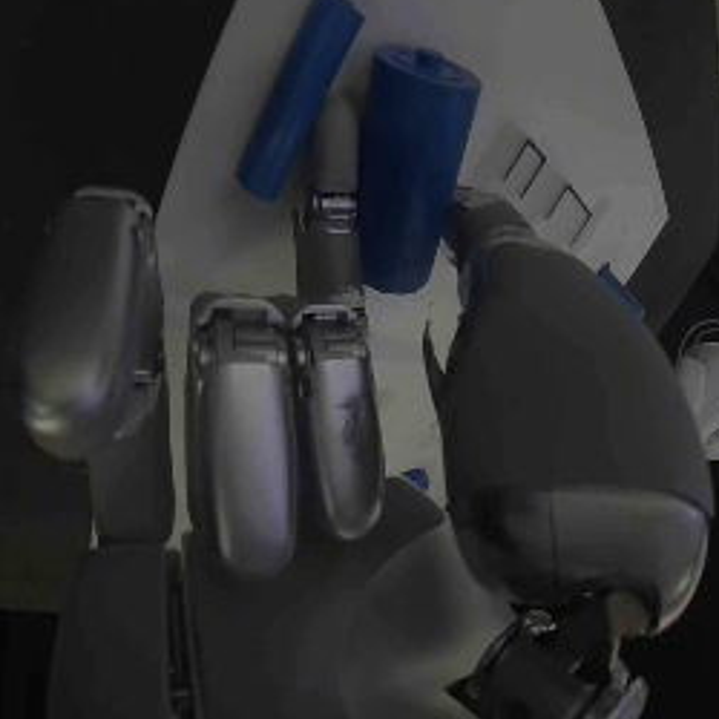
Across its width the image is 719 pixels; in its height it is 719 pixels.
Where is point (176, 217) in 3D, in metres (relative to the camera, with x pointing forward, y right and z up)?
(0.109, -0.057, 0.033)

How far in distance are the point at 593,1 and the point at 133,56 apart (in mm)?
184

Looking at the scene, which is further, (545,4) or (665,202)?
(665,202)

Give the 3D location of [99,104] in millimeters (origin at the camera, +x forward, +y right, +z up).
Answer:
(81, -72, 51)

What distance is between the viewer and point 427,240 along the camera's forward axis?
0.11 metres

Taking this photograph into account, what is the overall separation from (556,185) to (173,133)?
164 mm

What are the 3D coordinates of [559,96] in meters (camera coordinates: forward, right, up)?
(0.145, 0.093, 0.094)

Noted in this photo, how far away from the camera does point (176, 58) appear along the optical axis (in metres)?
0.08

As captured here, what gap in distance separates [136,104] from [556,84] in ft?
0.55

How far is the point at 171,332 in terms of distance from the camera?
0.431ft

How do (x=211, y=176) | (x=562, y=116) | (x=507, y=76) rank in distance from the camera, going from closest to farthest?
(x=211, y=176) < (x=507, y=76) < (x=562, y=116)

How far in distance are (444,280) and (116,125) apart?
0.15 meters

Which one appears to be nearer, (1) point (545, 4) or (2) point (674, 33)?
(1) point (545, 4)

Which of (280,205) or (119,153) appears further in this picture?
(280,205)

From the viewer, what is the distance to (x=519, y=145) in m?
0.15

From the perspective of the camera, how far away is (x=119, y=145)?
0.294 ft

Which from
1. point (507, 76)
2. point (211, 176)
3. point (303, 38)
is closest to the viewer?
point (303, 38)

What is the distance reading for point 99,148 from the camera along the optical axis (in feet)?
0.29

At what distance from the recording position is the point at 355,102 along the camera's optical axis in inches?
4.31

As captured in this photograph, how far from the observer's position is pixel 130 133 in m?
0.09

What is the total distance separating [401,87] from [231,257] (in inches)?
2.84

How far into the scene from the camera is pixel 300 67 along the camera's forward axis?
84mm

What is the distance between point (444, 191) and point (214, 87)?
7.0cm
